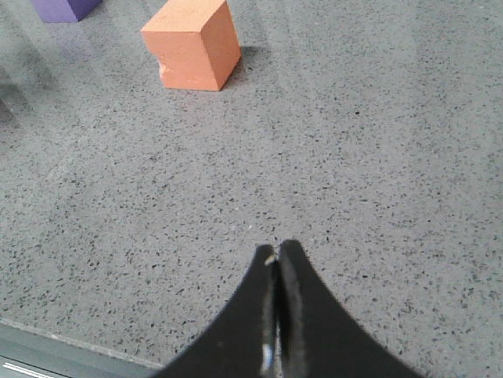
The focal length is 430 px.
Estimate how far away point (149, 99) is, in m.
0.410
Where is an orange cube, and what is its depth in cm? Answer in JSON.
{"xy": [190, 36], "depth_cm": 36.3}
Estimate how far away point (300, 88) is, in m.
0.383
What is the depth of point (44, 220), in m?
0.318
